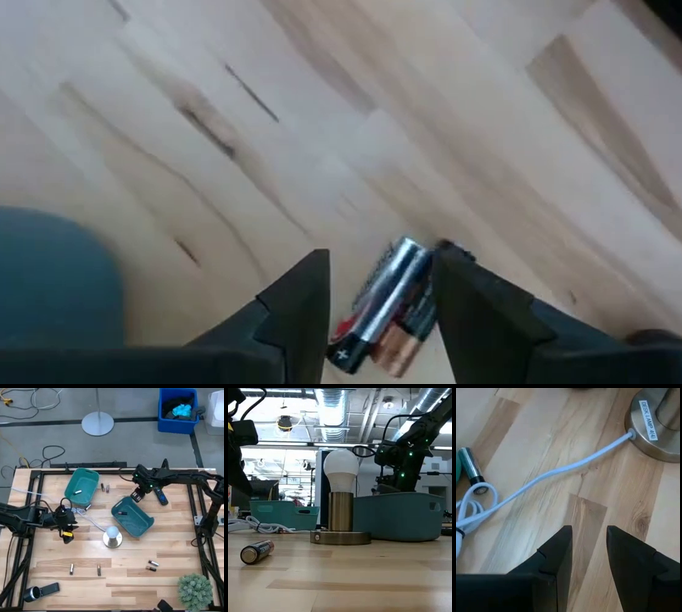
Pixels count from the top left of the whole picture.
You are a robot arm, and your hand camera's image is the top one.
- What distance is the held battery seen at x=383, y=305 from the camera at?
A) 13.0 centimetres
B) 22.4 centimetres
- A
- Estimate the distance between the camera and the point at x=100, y=202.
A) 25.2 centimetres
B) 14.2 centimetres
- B
- What's the camera depth reading for the point at x=207, y=241?
A) 14.1 centimetres
B) 26.9 centimetres
- A
- How far would I have to move to get from the point at x=106, y=82 to the held battery seen at x=383, y=305 in a straight line?
A) 6.0 centimetres
B) 12.7 centimetres
C) 2.8 centimetres
D) 26.9 centimetres
- B
- The point at x=626, y=326 to the point at x=207, y=241, how far?
A) 7.3 centimetres
B) 15.1 centimetres
- B
